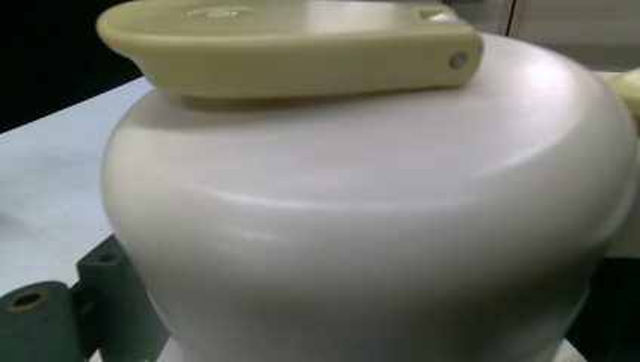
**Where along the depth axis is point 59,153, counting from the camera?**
Roughly 12.0 inches.

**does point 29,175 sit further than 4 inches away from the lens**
Yes.

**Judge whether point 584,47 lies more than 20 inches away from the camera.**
Yes.

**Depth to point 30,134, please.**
Roughly 13.7 inches.

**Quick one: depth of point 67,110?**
Roughly 15.7 inches.

